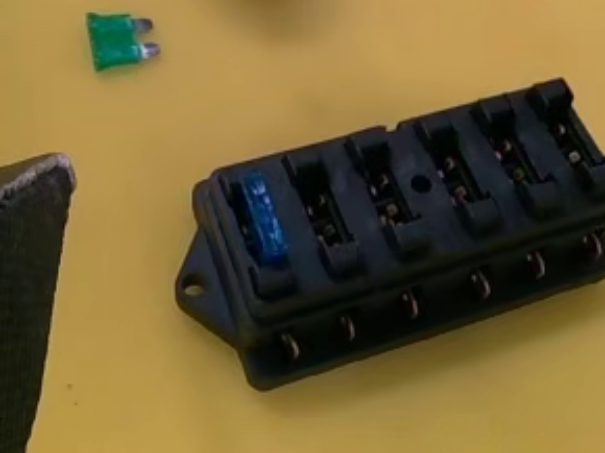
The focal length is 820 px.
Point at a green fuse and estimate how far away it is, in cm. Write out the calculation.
Position in the image: (113, 34)
Edge pixels: (90, 42), (147, 33)
Span in pixels = sqrt((147 - 90)^2 + (42 - 33)^2) = 58 px
Actual span ≈ 1.7 cm
Distance from the camera = focal length * actual span / span in pixels = 820 * 1.7 / 58 = 24.0 cm
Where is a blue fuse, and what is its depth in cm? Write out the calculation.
Position in the image: (270, 243)
Edge pixels: (254, 171), (274, 263)
Span in pixels = sqrt((274 - 254)^2 + (263 - 171)^2) = 94 px
Actual span ≈ 2.2 cm
Distance from the camera = focal length * actual span / span in pixels = 820 * 2.2 / 94 = 19.2 cm
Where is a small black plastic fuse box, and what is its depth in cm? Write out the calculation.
Position in the image: (341, 251)
Edge pixels: (364, 131), (430, 335)
Span in pixels = sqrt((430 - 364)^2 + (335 - 131)^2) = 214 px
Actual span ≈ 5.0 cm
Distance from the camera = focal length * actual span / span in pixels = 820 * 5.0 / 214 = 19.2 cm
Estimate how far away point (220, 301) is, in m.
0.19
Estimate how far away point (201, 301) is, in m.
0.19
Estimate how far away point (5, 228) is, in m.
0.08
